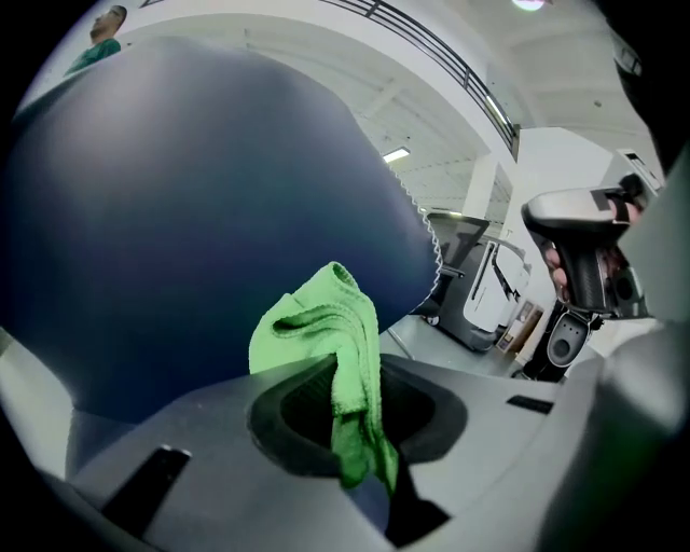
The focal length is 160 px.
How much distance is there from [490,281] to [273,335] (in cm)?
173.8

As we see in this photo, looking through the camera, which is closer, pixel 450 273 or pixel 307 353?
pixel 307 353

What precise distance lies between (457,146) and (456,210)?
356.3 cm

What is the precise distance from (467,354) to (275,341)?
173.9 centimetres

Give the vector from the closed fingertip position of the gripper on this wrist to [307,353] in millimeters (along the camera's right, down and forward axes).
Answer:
(-33, -5, -15)

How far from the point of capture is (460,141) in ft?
6.079

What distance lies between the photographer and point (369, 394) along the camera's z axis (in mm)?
78

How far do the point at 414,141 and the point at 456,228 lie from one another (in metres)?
2.779

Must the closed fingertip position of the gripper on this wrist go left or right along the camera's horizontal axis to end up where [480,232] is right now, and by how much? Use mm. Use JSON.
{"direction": "right", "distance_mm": 706}

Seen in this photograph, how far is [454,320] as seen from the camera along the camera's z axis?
4.664 ft

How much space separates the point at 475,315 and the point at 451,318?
0.254 meters

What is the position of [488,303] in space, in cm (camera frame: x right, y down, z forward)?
(129.0, 25.2, 120.8)

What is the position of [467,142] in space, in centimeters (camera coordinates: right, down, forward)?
(189.8, -212.6, 179.7)

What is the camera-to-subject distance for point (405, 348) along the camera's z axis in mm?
1088

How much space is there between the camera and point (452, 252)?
81.3 centimetres

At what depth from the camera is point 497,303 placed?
3.857ft

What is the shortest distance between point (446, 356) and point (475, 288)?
2.257ft

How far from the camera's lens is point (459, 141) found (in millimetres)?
1866

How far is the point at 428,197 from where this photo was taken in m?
5.129

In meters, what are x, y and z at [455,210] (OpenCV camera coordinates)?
(3.833, -2.337, 4.971)

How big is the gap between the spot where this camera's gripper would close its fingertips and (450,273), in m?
0.713

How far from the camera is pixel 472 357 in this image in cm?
118.3
